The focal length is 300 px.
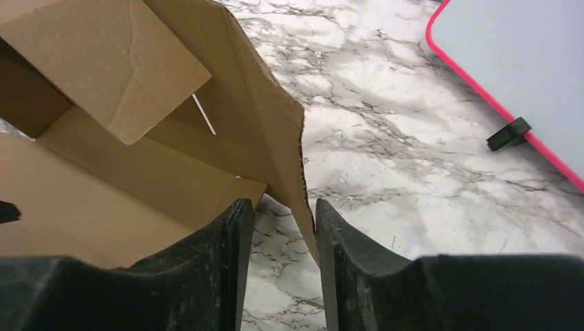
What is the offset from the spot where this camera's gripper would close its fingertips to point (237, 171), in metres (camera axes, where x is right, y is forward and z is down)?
(-0.047, 0.127, -0.015)

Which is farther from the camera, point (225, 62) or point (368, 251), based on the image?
point (225, 62)

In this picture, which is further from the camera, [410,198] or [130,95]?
[410,198]

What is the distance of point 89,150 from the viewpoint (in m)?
0.331

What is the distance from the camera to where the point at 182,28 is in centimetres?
13.5

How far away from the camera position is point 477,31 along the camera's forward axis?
0.921ft

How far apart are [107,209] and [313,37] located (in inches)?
12.05

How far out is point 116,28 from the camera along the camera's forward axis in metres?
0.125

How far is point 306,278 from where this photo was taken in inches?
9.35

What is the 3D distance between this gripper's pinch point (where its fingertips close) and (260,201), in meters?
0.130

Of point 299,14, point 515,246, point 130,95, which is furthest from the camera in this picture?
point 299,14

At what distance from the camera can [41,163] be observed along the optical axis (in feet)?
1.085

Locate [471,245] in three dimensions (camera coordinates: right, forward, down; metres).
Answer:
(0.140, 0.234, 0.062)

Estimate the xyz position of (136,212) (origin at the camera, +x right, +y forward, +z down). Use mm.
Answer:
(-151, 285, 43)

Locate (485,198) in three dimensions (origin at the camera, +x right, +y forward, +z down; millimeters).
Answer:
(162, 251, 27)

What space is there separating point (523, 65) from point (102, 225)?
0.406 metres

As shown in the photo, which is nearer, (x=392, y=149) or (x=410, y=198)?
(x=410, y=198)

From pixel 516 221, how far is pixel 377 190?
0.366 ft

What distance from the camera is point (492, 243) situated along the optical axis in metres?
0.233

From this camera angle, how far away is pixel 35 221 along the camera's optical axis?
294mm

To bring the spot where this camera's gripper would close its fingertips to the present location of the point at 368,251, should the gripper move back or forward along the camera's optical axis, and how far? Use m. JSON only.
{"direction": "back", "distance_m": 0.068}

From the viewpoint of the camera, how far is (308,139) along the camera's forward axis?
30.2 cm

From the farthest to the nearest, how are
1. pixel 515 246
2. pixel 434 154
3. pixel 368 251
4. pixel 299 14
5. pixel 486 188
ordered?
pixel 299 14 > pixel 434 154 > pixel 486 188 > pixel 515 246 > pixel 368 251

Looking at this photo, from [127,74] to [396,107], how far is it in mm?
255

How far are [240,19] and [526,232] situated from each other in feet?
1.343

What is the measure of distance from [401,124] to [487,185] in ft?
0.307

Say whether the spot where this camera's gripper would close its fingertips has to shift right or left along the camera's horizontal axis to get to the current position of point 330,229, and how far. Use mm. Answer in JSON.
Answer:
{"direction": "right", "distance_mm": 18}
